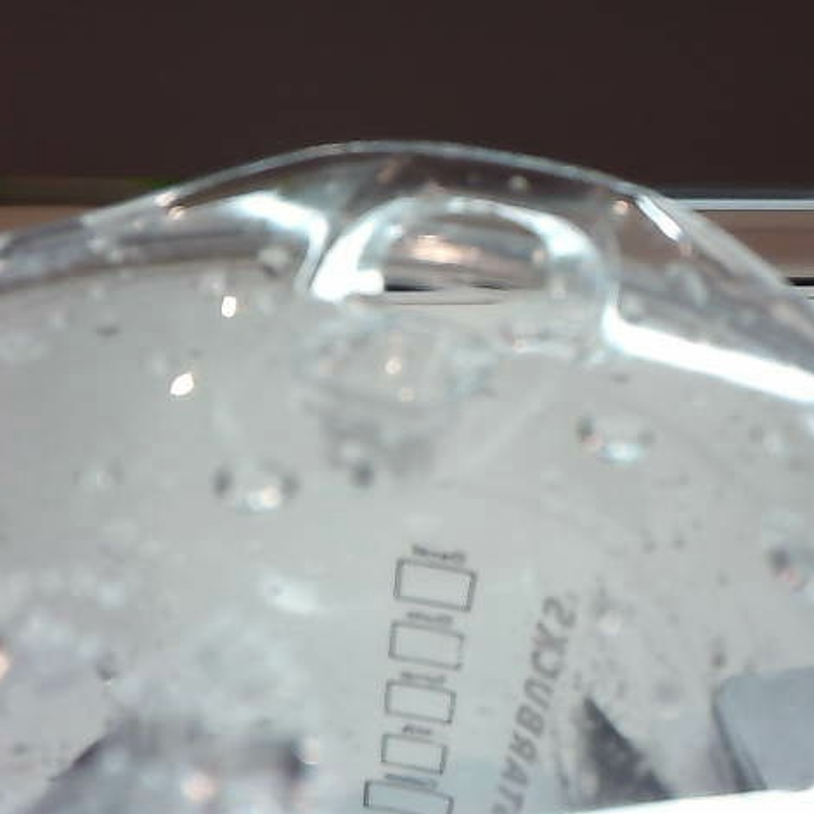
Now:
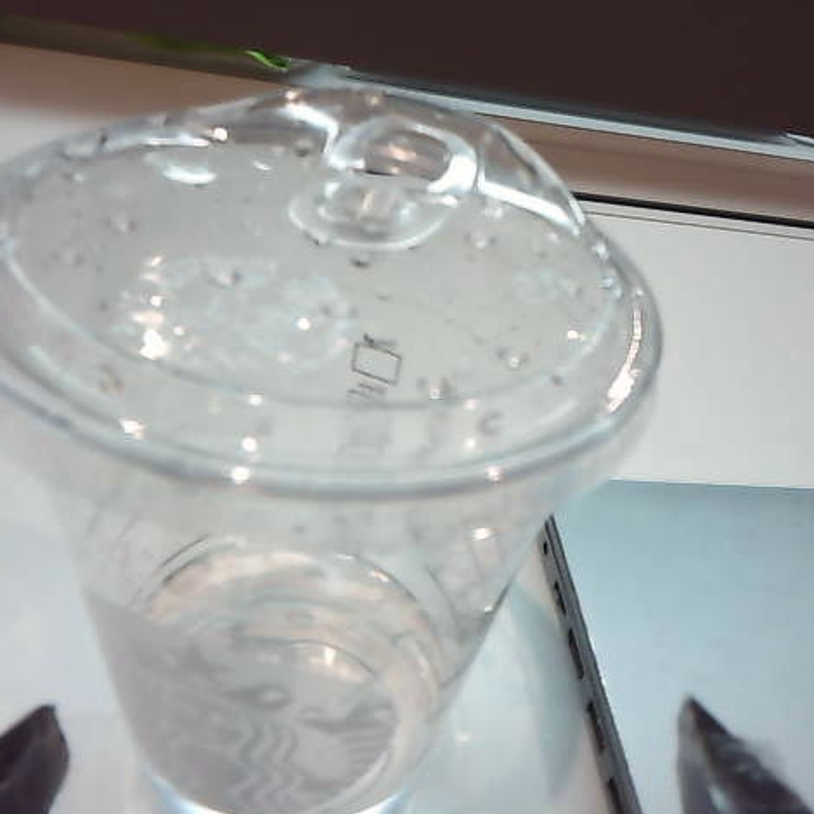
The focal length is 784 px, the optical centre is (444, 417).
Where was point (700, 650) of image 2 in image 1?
out of view
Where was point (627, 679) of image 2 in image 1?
out of view
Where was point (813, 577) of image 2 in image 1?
out of view
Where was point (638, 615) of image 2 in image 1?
out of view
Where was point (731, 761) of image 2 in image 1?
on the gripper
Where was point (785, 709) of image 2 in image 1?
out of view
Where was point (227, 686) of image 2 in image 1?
out of view
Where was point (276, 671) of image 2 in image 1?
out of view
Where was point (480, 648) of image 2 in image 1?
out of view
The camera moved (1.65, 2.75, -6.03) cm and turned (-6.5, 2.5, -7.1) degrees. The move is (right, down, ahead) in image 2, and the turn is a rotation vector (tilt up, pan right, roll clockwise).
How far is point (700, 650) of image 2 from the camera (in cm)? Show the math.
Match in image 1: out of view, so can't triangulate
Depth by eye ≈ 22.6 cm
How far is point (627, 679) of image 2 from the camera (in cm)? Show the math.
Match in image 1: out of view, so can't triangulate
Depth by eye ≈ 21.4 cm
